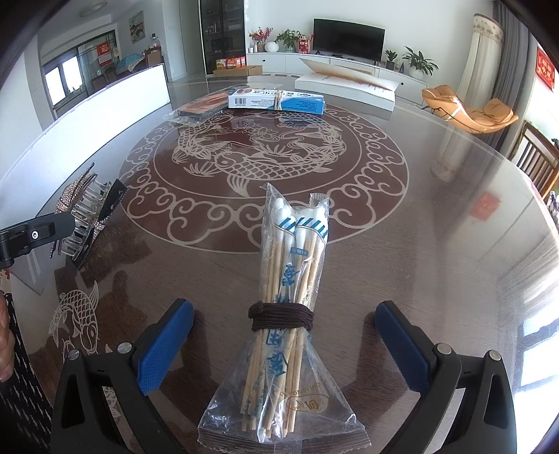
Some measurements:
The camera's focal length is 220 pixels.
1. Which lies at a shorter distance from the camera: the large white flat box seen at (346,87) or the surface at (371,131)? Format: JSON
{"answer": "surface at (371,131)"}
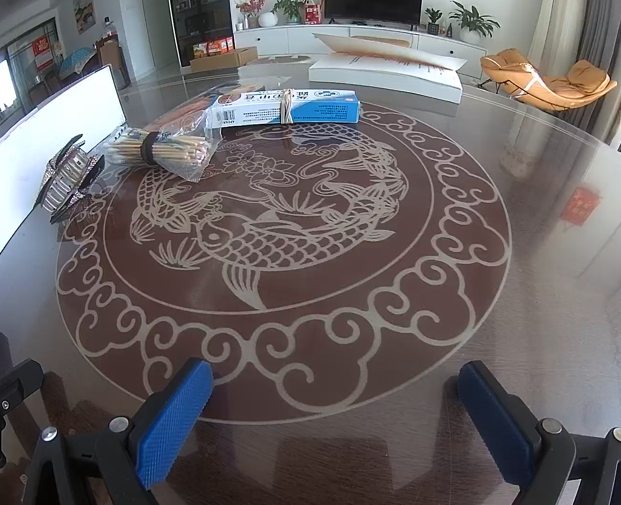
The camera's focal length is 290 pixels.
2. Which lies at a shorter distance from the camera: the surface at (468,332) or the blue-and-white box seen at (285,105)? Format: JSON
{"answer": "surface at (468,332)"}
